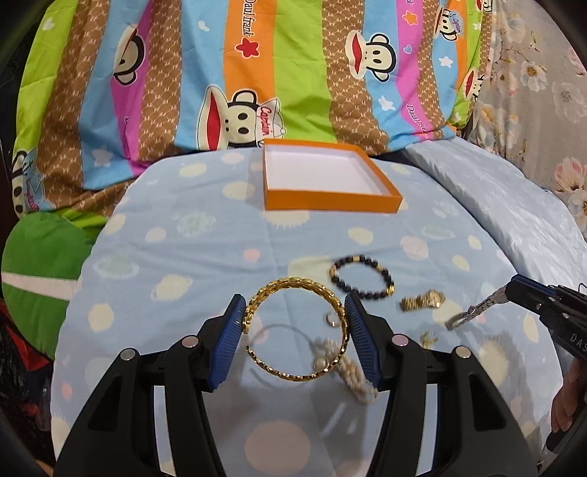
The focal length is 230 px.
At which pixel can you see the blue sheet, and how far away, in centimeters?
(191,257), 22.8 centimeters

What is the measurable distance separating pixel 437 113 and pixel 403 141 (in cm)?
33.3

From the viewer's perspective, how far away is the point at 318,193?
292 millimetres

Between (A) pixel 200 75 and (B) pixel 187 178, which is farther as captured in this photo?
(A) pixel 200 75

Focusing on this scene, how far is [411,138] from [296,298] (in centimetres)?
60.4

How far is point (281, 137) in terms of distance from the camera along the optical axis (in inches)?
20.25

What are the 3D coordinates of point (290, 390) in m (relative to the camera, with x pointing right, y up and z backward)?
(-0.002, -0.117, -0.145)

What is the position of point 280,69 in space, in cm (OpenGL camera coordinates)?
(-3.3, 43.8, -46.4)

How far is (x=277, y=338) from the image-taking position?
17.7 cm

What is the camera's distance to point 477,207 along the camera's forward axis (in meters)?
0.356

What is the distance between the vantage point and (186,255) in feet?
0.751

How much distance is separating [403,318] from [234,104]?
0.522 m

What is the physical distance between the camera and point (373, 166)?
397mm

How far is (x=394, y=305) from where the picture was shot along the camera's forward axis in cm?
20.9

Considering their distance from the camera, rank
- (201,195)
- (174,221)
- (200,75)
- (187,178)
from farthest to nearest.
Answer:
(200,75)
(187,178)
(201,195)
(174,221)

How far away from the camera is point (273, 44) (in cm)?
43.6

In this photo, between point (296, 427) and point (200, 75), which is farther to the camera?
point (200, 75)

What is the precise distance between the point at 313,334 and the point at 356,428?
92mm

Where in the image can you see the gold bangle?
(295,330)
